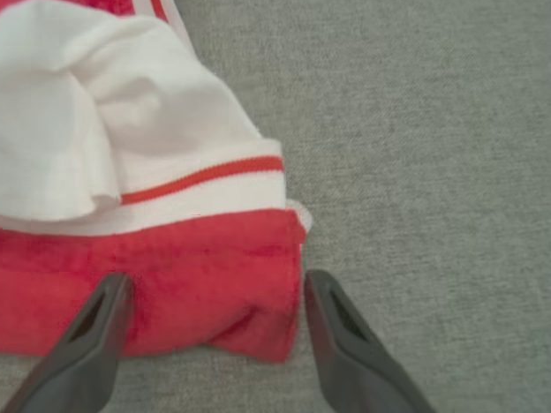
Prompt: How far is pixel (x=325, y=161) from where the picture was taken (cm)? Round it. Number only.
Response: 14

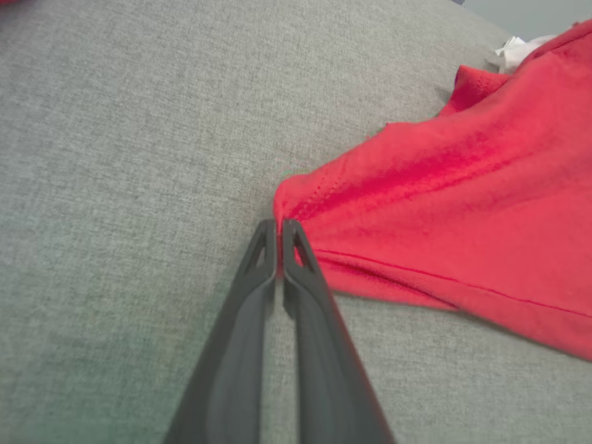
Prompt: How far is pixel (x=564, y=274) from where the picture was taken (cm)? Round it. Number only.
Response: 17

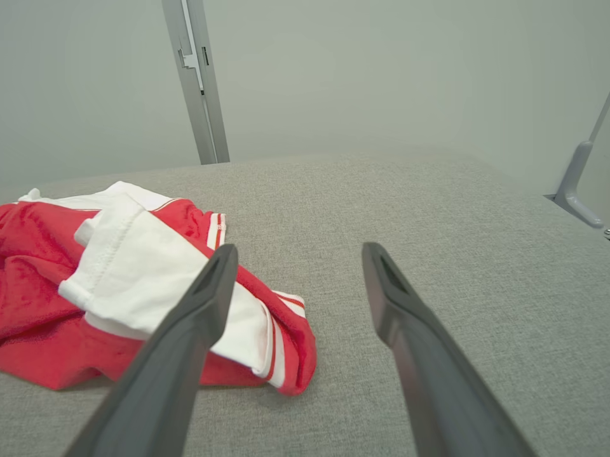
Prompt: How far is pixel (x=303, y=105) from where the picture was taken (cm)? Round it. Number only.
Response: 63

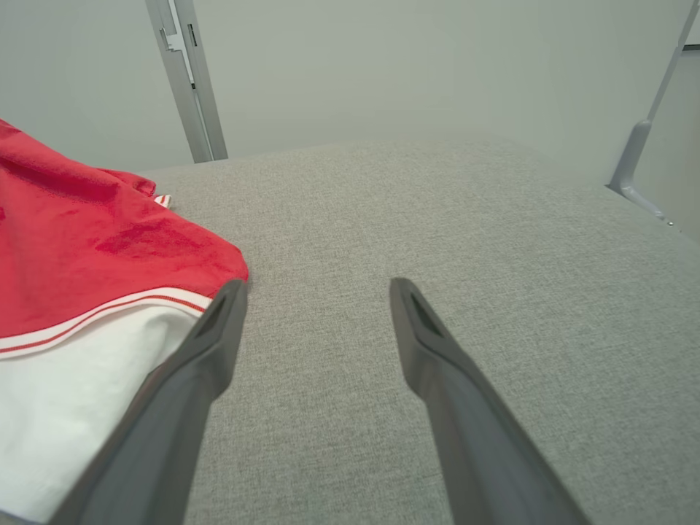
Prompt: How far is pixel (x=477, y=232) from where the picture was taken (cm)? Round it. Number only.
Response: 30

